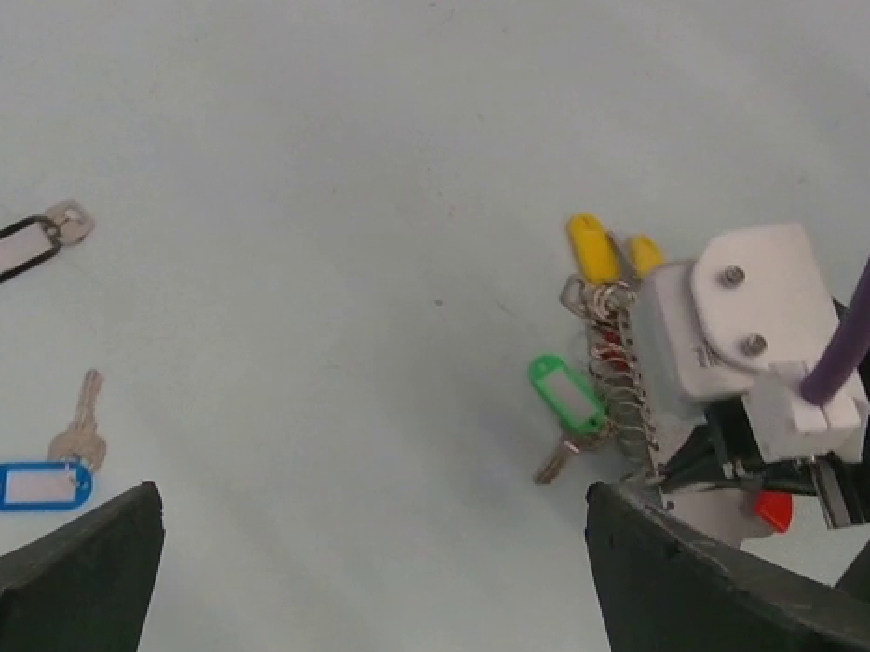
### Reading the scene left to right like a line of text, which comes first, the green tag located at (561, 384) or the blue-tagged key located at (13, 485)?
The blue-tagged key

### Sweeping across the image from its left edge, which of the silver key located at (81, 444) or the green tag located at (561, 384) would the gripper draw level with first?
The silver key

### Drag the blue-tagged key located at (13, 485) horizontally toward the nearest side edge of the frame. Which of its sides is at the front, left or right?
Left

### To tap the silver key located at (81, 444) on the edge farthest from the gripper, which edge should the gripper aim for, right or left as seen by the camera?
Left

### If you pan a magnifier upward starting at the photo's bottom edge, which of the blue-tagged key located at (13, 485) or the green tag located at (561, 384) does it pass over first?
The blue-tagged key

